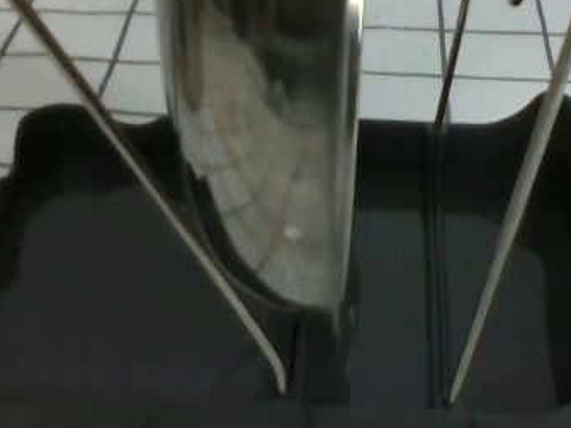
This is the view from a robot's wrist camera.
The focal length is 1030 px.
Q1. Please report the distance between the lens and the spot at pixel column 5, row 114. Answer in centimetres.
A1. about 43.4 cm

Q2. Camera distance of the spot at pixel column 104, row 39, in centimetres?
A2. about 47.9 cm

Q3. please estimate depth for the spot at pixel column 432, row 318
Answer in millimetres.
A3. about 344 mm

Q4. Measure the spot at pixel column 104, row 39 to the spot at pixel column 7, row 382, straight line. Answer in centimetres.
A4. about 20.3 cm

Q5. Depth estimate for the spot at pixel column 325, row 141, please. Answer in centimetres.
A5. about 18.7 cm

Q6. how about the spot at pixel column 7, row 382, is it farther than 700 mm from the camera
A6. no

